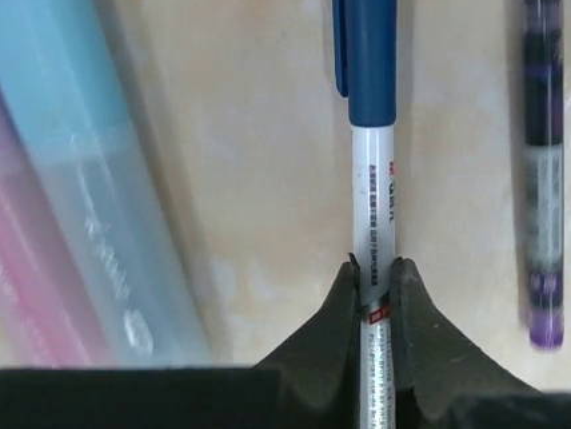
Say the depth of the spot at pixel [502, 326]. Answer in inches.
6.2 inches.

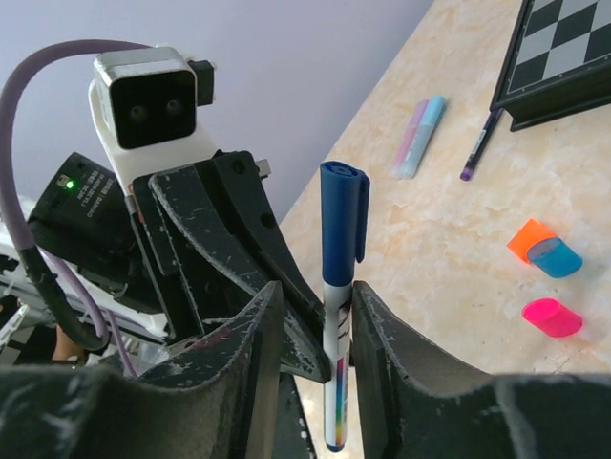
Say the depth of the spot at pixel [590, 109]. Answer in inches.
13.5 inches.

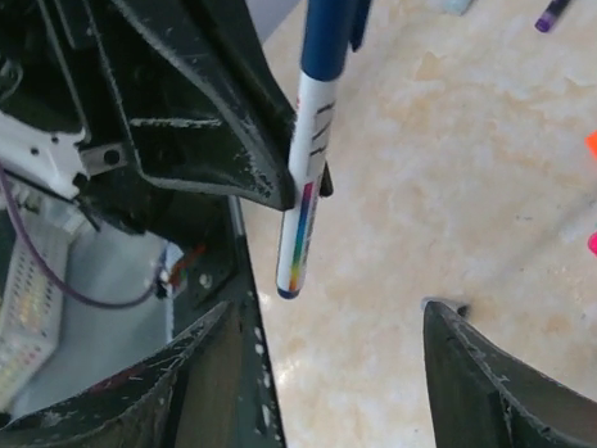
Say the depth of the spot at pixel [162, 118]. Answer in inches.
8.0 inches.

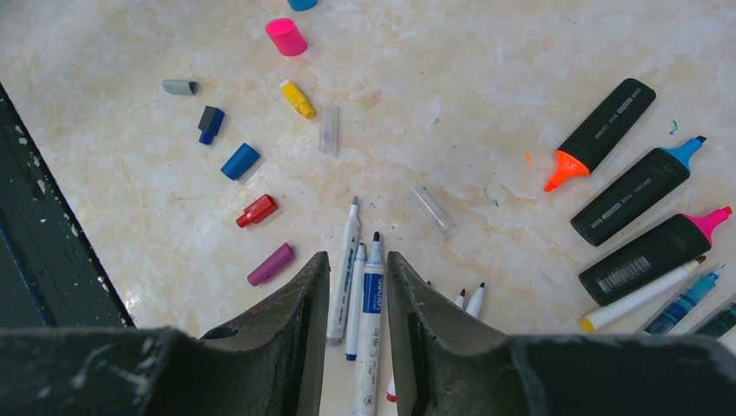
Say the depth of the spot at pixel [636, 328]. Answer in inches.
9.5 inches.

